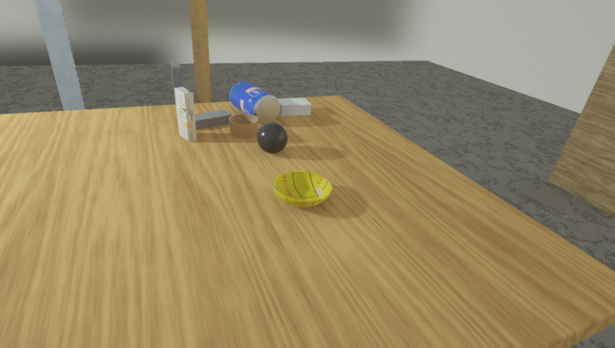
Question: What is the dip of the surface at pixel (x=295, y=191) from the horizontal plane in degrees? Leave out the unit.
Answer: 2

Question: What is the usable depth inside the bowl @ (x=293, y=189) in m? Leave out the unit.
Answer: 0.020

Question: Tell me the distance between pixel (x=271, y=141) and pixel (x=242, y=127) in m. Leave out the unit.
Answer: 0.097

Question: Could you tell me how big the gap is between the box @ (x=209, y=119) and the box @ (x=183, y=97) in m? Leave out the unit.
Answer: 0.018

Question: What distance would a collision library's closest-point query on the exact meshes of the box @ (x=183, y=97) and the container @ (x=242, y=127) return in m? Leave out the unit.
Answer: 0.066

